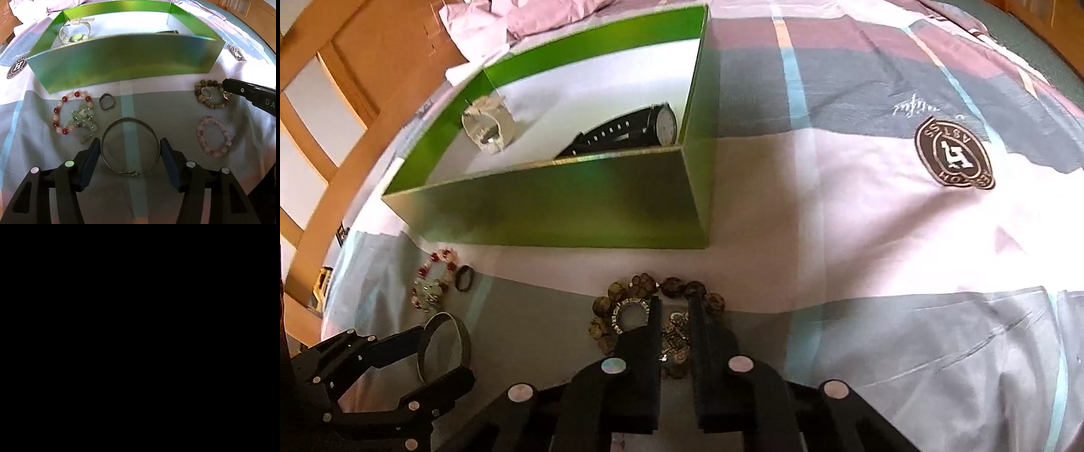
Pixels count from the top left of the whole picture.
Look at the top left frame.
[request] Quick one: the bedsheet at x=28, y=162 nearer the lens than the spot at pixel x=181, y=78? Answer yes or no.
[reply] Yes
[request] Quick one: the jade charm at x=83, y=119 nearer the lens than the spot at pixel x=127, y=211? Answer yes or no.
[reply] No
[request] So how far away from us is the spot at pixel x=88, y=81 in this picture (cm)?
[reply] 15.3 centimeters
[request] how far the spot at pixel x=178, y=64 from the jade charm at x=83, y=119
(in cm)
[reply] 14.4 centimeters
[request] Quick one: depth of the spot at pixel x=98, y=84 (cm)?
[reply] 16.3 centimeters
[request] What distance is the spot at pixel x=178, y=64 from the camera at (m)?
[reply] 0.163 meters
